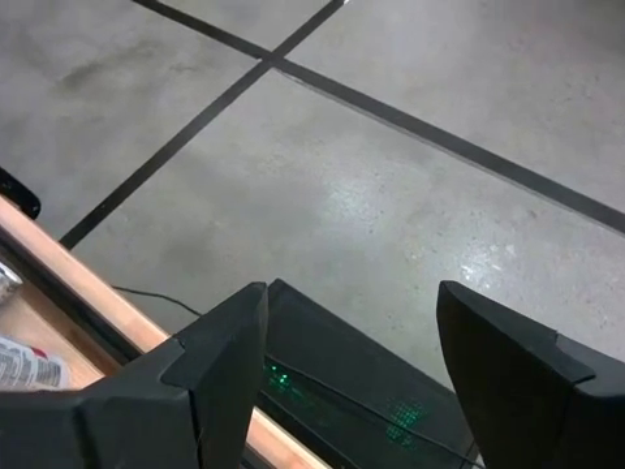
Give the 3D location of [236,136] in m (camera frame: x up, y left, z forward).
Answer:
(0.388, 0.300, 1.673)

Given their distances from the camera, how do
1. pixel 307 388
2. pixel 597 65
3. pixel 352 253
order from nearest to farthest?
pixel 307 388 < pixel 352 253 < pixel 597 65

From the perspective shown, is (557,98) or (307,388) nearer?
(307,388)

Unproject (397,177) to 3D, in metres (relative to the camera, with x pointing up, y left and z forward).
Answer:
(0.201, -0.302, 1.492)

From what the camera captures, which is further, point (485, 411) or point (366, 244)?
point (366, 244)

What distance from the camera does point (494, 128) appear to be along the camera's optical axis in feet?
5.101

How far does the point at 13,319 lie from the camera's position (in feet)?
1.337

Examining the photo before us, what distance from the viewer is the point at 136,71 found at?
76.40 inches

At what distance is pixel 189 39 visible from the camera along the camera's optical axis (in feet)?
6.594

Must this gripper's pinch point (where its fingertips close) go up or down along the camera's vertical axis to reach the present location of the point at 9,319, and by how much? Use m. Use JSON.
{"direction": "down", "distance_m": 0.064}

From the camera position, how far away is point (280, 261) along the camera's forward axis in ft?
4.537

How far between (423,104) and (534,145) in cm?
43.4

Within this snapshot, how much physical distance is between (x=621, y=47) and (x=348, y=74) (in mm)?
1108

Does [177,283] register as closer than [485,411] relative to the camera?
No

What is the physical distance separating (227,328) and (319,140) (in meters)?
1.583

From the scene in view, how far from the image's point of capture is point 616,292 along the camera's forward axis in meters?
1.212

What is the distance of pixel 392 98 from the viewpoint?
5.518 ft

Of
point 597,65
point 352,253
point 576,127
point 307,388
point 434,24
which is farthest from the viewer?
point 434,24

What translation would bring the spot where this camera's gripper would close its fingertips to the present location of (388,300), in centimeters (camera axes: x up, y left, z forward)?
(-18.0, -21.9, 116.9)

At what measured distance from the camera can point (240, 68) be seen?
1865mm

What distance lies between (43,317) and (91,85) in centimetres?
184.6

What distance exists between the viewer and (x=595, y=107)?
1.546 metres

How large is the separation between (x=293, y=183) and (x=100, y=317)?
1.137 meters

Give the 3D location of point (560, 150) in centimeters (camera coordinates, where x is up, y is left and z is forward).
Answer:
(29.8, -88.0, 147.4)

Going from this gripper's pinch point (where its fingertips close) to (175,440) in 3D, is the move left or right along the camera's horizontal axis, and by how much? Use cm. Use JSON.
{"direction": "left", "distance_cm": 3.0}

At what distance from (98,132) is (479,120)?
1.540 metres

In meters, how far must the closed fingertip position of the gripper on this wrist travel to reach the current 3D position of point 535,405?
0.050
